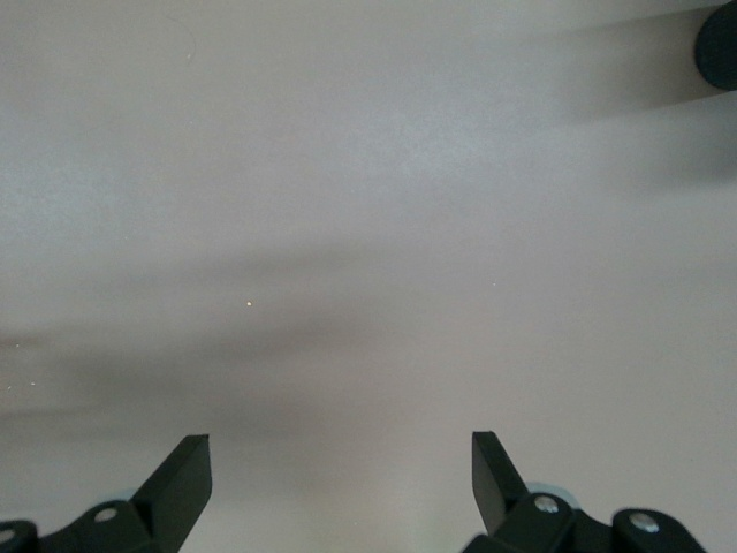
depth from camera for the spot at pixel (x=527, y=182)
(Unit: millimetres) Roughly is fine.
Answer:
541mm.
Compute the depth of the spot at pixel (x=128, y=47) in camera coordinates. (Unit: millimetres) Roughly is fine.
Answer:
514mm.
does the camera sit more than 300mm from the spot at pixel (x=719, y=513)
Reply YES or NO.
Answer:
YES.
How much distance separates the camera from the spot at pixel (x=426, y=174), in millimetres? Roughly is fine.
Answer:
540mm.
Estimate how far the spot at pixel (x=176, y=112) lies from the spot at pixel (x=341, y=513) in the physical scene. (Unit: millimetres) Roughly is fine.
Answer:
574mm.
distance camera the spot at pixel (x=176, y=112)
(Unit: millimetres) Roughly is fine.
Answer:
528mm.
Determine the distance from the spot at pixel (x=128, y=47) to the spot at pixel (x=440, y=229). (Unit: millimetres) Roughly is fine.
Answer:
426mm.
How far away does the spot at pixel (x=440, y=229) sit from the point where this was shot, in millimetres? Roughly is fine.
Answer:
553mm.
